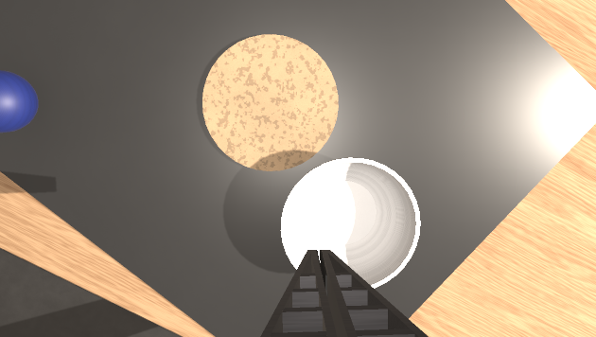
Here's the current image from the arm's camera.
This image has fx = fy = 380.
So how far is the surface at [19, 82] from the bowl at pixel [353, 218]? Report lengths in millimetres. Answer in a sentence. The surface at [19, 82] and the bowl at pixel [353, 218] sit about 251 millimeters from each other.
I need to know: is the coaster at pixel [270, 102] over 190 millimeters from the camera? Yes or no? yes
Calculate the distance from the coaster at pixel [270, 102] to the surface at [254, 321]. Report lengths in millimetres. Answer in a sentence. Going straight from the coaster at pixel [270, 102] to the surface at [254, 321] covers 175 millimeters.
